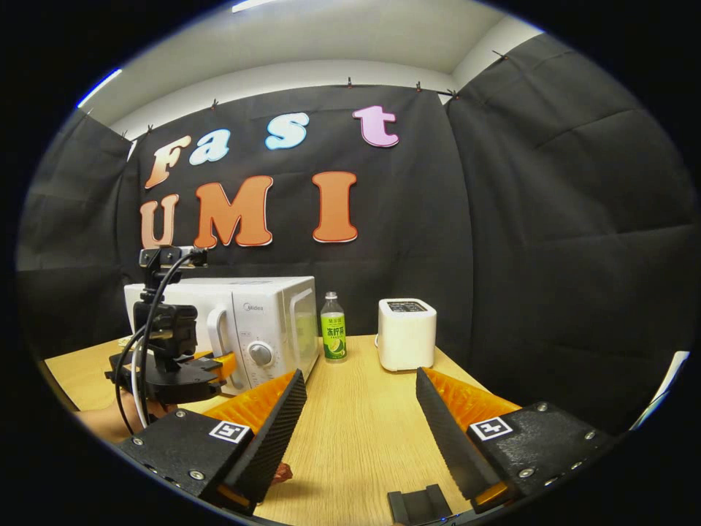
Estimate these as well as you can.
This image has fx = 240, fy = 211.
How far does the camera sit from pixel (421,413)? Depth: 33.3 centimetres.
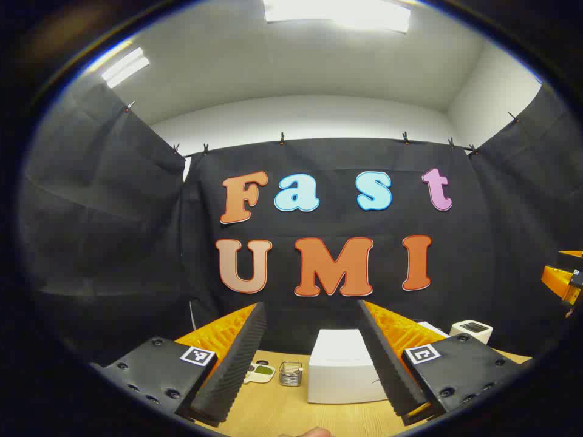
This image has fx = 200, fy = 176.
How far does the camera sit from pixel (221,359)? Depth: 6.9 centimetres.
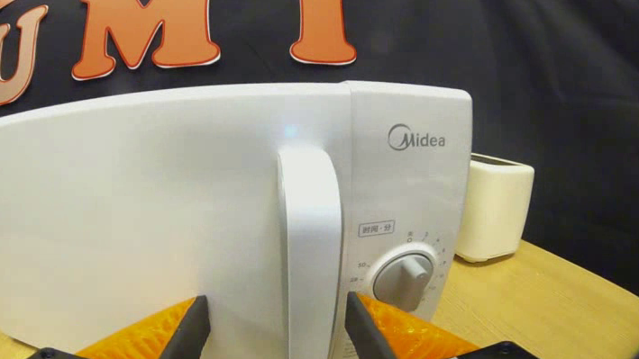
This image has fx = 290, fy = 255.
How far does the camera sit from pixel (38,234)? Depth: 10.1 centimetres.
